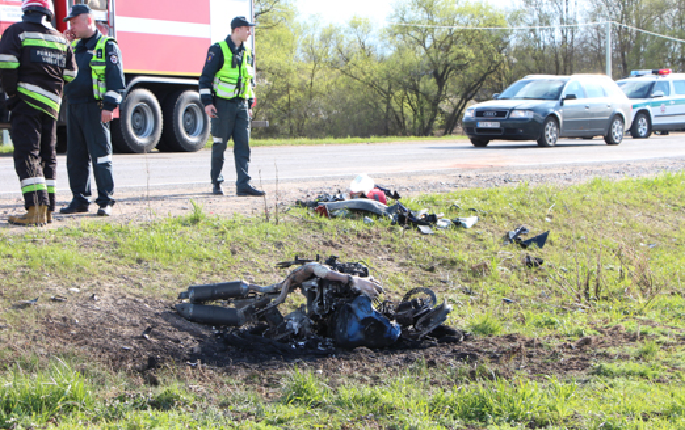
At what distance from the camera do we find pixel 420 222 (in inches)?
267

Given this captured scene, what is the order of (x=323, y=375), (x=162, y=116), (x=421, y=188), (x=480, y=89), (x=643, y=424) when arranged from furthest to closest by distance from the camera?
(x=480, y=89), (x=162, y=116), (x=421, y=188), (x=323, y=375), (x=643, y=424)

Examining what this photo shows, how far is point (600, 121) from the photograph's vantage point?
17.6 metres

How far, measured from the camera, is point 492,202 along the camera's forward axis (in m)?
7.80

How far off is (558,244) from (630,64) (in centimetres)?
5106

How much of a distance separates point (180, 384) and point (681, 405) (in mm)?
2342

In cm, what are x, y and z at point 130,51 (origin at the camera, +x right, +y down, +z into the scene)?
(-417, -321, 1383)

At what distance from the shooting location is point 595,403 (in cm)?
322

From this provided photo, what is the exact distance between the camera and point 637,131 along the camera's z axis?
21.8 meters

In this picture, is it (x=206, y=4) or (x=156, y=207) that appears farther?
(x=206, y=4)

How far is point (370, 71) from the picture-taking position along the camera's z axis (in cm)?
5164

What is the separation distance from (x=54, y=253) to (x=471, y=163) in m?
8.50

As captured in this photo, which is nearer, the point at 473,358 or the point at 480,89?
the point at 473,358

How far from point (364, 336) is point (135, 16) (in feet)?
37.6

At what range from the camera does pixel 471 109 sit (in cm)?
1640

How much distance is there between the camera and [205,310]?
14.7 ft

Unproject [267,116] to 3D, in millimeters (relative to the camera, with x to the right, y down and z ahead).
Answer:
(-5420, -7126, 50422)

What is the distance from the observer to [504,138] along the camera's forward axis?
52.9 ft

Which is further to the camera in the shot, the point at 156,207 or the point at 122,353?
the point at 156,207

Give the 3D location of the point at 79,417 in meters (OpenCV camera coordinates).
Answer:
(-1.14, 0.88, 3.08)

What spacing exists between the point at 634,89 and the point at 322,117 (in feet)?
104

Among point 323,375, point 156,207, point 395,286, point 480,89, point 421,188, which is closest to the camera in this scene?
point 323,375

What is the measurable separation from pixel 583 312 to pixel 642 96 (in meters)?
19.3
